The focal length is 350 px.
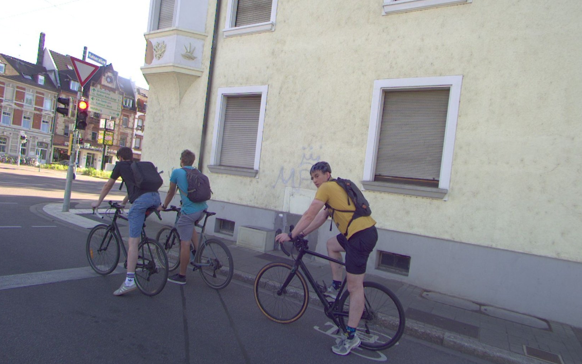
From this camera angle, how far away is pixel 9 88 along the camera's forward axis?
48.2 m

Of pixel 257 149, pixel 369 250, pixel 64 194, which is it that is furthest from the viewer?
pixel 64 194

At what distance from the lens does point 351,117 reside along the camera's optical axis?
280 inches

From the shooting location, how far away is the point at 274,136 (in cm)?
797

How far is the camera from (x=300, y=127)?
302 inches

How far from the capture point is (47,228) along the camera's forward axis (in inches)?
297

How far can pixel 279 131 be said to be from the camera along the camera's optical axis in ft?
25.9

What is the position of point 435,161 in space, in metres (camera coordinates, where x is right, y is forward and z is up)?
(2.60, 6.45, 0.36)

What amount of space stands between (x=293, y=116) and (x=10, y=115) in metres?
57.4

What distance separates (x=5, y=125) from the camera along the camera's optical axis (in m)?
48.1

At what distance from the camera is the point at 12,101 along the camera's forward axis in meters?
48.6

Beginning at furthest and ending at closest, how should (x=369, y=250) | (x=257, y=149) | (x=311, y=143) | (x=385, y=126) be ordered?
(x=257, y=149)
(x=311, y=143)
(x=385, y=126)
(x=369, y=250)

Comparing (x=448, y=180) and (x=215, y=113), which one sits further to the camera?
(x=215, y=113)

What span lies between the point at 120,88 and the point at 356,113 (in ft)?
226

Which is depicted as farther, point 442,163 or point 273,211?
point 273,211

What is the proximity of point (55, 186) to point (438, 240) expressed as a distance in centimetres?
1859

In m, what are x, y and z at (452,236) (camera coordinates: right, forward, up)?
(2.76, 6.10, -0.90)

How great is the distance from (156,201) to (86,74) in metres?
7.74

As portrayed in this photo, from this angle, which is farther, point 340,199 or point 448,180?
point 448,180

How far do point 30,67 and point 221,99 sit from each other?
60.8 meters

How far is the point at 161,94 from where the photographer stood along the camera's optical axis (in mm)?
9856

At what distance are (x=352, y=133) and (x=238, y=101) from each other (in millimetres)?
3203

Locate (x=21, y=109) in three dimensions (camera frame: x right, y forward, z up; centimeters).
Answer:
(-3886, 4943, 1002)
